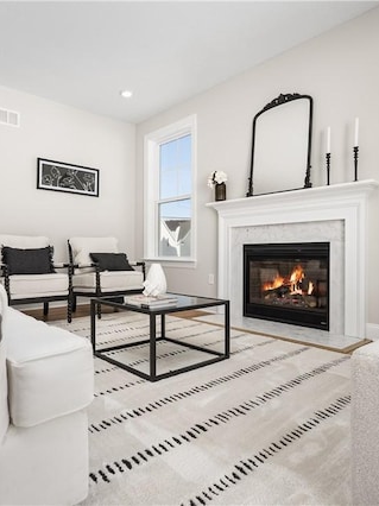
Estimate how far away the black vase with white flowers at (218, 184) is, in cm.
389.1
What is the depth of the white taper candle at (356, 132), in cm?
276.6
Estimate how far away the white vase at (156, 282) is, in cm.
223.6
